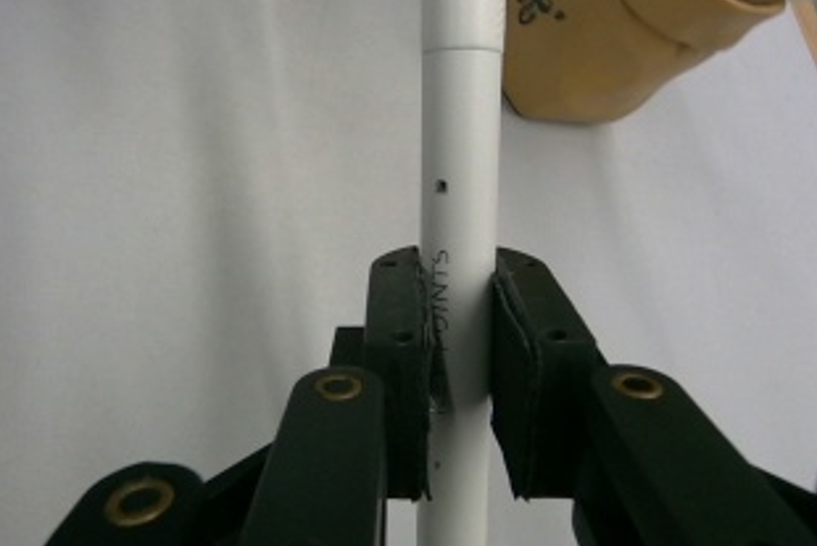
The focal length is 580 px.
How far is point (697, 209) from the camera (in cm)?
25.6
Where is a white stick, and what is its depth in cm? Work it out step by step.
Position in the image: (465, 275)
Edge pixels: (422, 258), (493, 258)
Span in pixels = 493 − 422 = 71 px
Real span ≈ 1.1 cm
Depth = focal length × real span / span in pixels = 580 × 1.1 / 71 = 9.0 cm
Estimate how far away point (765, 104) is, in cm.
31.5
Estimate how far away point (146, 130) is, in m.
0.15
